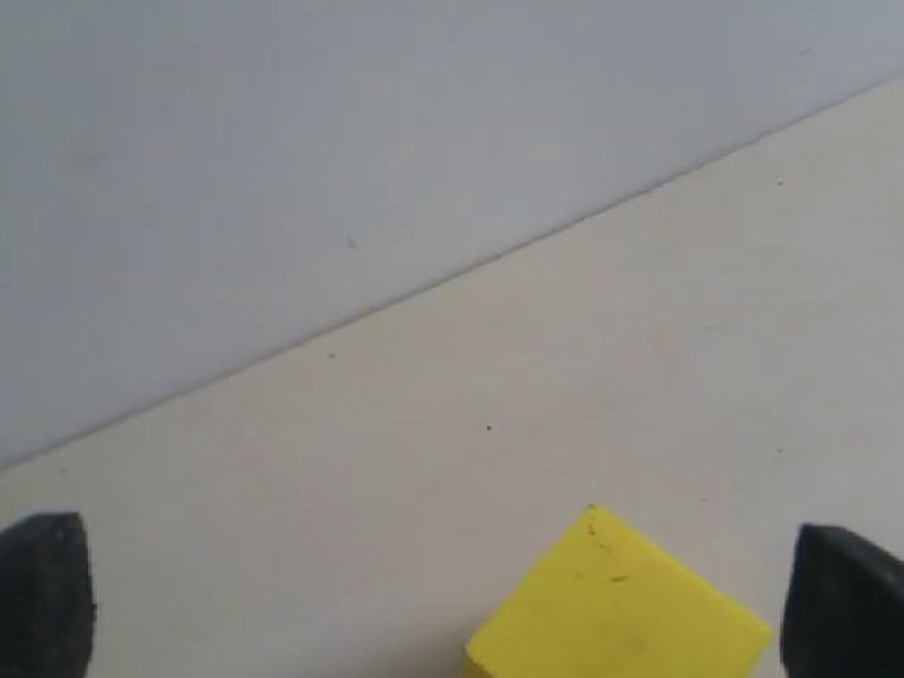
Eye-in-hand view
With the gripper as reference, the yellow cube sits to the right.
Along the camera's viewing axis, the yellow cube is 0.228 m out.
The vertical component of the yellow cube's offset from the gripper axis, in the wrist image, is 0.087 m down.
